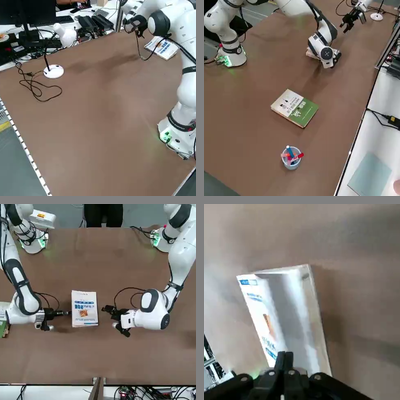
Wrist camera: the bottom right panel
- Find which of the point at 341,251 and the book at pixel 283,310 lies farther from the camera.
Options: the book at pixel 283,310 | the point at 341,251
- the book at pixel 283,310
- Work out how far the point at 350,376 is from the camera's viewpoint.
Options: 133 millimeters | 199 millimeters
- 199 millimeters
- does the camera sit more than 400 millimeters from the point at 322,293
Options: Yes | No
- No
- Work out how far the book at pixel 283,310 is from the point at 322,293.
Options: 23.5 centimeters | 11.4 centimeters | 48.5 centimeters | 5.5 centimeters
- 5.5 centimeters
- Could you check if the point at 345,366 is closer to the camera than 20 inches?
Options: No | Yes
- Yes
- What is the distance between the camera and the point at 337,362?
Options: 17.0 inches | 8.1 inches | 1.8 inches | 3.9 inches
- 8.1 inches
